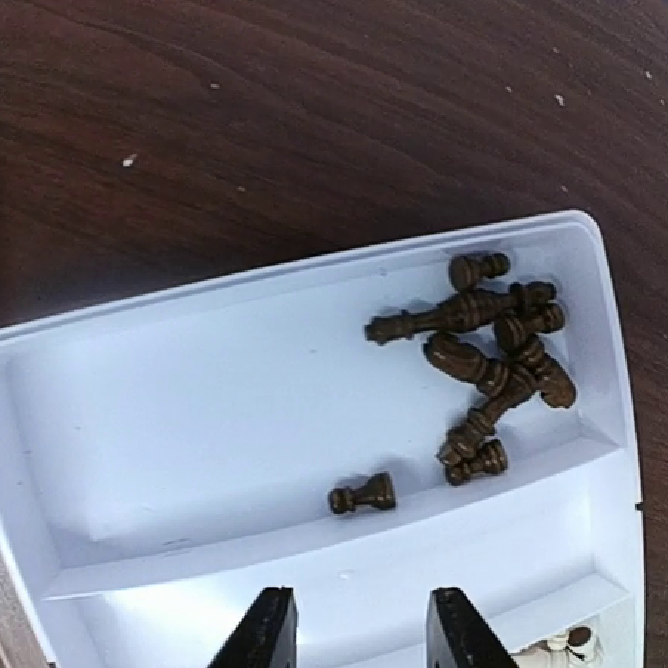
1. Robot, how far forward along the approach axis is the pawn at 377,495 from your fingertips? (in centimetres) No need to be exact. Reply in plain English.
That'd be 10 centimeters.
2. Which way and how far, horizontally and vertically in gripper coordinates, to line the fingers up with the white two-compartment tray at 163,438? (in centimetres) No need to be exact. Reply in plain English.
Shift 8 centimeters left and 3 centimeters down.
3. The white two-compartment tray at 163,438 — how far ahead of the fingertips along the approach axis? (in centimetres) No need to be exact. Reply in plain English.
It's 10 centimeters.
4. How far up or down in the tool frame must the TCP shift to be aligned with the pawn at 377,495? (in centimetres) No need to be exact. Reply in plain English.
Move the gripper 5 centimeters down.
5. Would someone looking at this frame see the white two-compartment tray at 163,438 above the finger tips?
Yes.
